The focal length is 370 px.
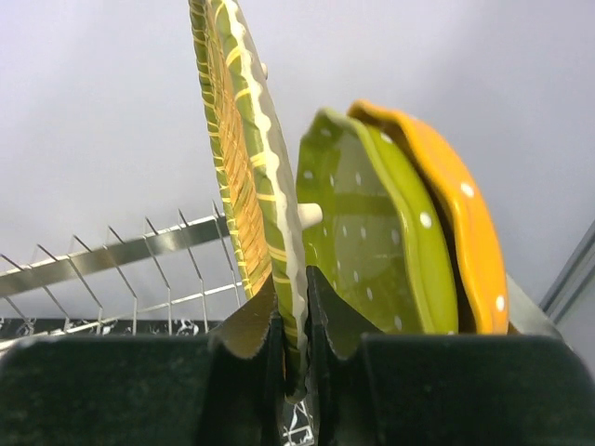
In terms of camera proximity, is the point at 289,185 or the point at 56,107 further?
the point at 56,107

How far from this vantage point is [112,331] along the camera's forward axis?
2.258 ft

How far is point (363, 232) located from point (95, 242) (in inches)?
18.76

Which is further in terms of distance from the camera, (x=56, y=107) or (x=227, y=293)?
(x=227, y=293)

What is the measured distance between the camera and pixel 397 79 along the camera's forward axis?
34.6 centimetres

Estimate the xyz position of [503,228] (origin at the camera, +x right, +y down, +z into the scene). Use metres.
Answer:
(0.265, 0.001, 0.473)

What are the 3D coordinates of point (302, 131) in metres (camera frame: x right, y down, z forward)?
(0.002, -0.102, 0.388)

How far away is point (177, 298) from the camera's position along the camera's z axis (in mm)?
641

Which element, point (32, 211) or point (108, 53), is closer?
point (108, 53)

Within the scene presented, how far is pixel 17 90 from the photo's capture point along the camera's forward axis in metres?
0.37

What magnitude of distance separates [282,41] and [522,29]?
209mm

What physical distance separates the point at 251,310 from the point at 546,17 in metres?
0.36

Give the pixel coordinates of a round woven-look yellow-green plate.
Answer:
(244, 158)

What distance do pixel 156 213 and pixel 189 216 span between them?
0.146 feet

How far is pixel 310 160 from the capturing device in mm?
255

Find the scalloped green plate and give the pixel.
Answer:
(363, 242)

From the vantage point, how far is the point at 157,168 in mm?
434

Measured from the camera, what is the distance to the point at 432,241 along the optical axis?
144mm

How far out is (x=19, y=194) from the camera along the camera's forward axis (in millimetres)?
477
